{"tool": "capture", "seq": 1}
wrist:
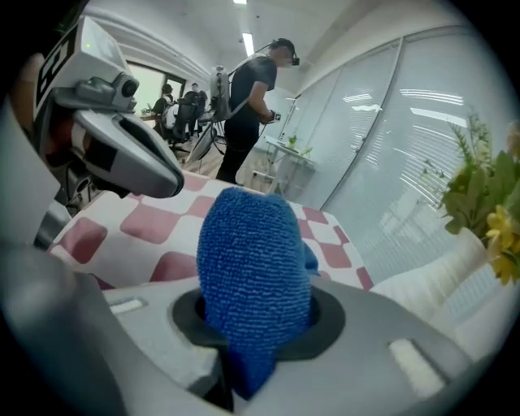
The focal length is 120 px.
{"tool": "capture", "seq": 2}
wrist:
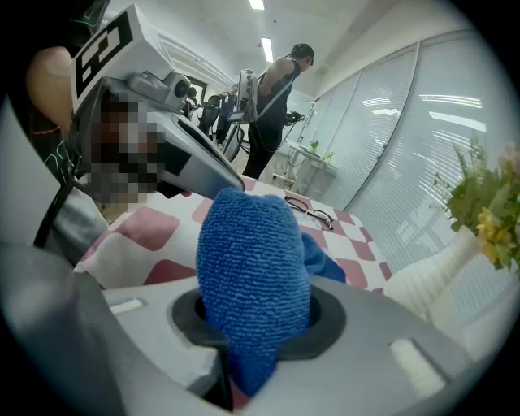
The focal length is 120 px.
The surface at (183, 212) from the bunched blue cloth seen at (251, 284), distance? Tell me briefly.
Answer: Approximately 6.9 in.
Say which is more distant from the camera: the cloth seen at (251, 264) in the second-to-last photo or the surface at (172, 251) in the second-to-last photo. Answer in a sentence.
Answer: The surface at (172, 251) in the second-to-last photo is further away.
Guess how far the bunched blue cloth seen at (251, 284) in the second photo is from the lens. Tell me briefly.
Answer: Looks like 2.0 in.
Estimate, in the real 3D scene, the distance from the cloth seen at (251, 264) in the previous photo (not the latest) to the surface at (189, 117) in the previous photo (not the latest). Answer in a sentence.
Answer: It comes to 95.2 in.
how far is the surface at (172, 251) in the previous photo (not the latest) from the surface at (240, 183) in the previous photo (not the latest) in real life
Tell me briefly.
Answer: Somewhere around 79.0 in.
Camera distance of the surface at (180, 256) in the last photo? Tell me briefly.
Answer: Roughly 4.9 in from the viewpoint.
